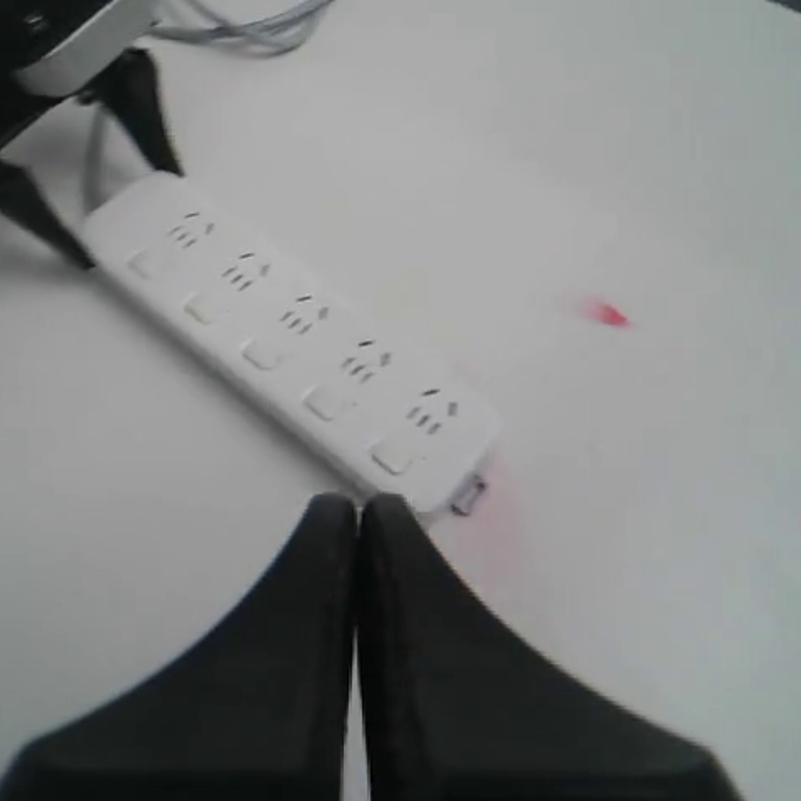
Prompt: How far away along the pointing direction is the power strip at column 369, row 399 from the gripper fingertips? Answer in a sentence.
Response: The approach depth from the fingertips to the power strip is about 0.267 m.

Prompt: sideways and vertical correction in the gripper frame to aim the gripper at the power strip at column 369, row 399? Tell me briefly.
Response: Move 0.012 m right and 0.081 m down.

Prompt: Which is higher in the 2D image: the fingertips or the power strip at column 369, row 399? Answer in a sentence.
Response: In the 2D image, the power strip at column 369, row 399 appears higher than the fingertips.

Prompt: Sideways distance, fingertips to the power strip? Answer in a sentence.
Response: Centering the tool tip on the power strip calls for a sideways translation of 0.012 m right.

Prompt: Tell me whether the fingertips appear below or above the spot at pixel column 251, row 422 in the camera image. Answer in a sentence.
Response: The fingertips appear below the spot at pixel column 251, row 422 in the camera image.

